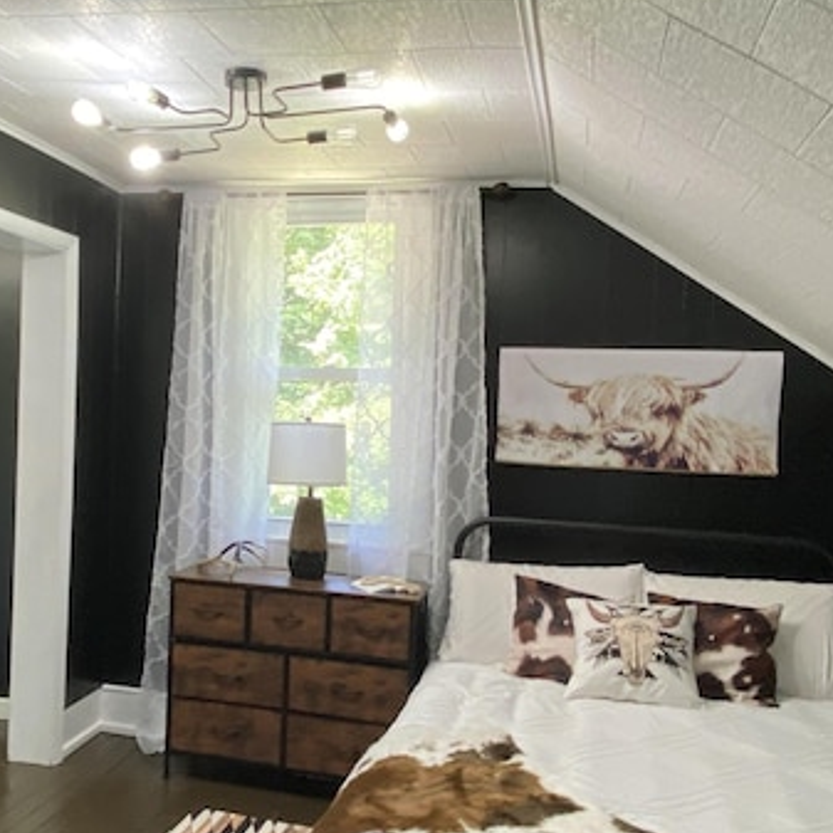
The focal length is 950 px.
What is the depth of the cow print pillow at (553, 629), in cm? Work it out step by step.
Edges: (556, 583), (528, 679)
Physical span ≈ 33.5 cm
Apparent span = √((556 − 528)² + (679 − 583)²) = 100 px
Distance from the camera = focal length × physical span ÷ apparent span = 950 × 33.5 ÷ 100 = 318.2 cm
